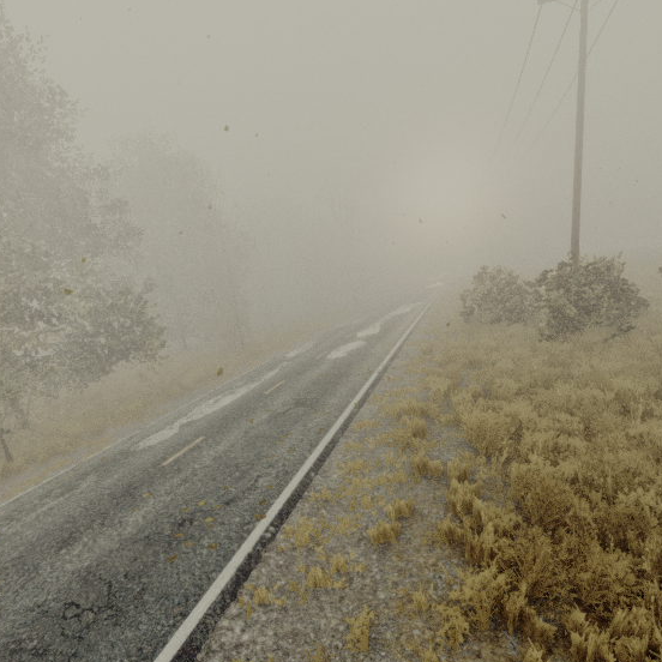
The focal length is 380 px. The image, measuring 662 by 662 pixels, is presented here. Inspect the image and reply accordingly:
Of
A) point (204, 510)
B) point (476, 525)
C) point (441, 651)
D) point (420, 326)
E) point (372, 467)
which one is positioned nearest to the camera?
point (441, 651)

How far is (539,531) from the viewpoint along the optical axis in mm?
4977

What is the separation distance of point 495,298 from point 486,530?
626 inches

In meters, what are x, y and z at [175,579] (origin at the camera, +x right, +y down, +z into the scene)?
(-2.07, 3.31, 5.07)

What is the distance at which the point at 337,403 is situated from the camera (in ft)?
36.5

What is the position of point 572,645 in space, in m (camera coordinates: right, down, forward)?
(2.12, 2.77, 3.56)

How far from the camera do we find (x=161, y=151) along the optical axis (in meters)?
28.1

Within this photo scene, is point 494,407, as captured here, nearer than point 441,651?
No

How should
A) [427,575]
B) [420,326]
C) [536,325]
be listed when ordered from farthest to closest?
[420,326] > [536,325] > [427,575]

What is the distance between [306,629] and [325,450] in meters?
4.15

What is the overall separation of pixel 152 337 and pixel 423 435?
13263mm

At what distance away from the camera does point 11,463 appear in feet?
37.1

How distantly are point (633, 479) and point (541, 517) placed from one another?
1643mm

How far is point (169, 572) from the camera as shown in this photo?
5.22m

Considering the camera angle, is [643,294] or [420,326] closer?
[643,294]

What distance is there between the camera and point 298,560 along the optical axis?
531 centimetres

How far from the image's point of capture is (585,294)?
40.2ft

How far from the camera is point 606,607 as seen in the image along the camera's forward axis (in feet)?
13.5

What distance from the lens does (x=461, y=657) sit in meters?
3.67
